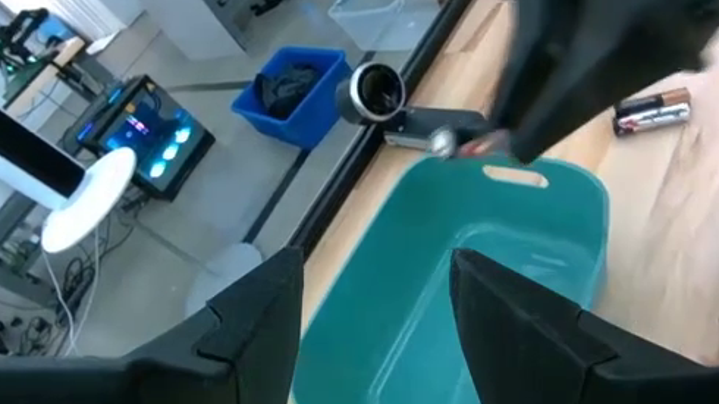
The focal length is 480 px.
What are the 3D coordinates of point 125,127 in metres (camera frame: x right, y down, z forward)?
(-1.335, -0.426, 2.630)

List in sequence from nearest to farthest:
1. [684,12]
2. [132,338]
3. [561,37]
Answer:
[684,12]
[561,37]
[132,338]

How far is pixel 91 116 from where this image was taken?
2634mm

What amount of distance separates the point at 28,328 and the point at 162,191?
108.8 centimetres

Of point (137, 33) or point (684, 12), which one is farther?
point (137, 33)

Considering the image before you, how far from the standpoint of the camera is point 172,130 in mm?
2815

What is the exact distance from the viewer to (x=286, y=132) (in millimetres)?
2179

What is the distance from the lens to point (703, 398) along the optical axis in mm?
45

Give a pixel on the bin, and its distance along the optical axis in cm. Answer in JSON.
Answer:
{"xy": [432, 273], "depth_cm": 38.9}

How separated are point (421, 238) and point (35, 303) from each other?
2900mm

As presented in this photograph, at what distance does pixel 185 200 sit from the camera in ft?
8.798

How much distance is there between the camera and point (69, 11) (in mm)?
3957

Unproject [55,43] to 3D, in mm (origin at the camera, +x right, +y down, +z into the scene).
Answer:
(-1834, -954, 2732)

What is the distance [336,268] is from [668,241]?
10.29 inches

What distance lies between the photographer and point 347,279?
1.133 ft

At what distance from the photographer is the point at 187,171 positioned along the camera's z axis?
9.410 feet

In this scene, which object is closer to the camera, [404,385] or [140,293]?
[404,385]

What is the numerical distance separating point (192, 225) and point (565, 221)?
7.764ft
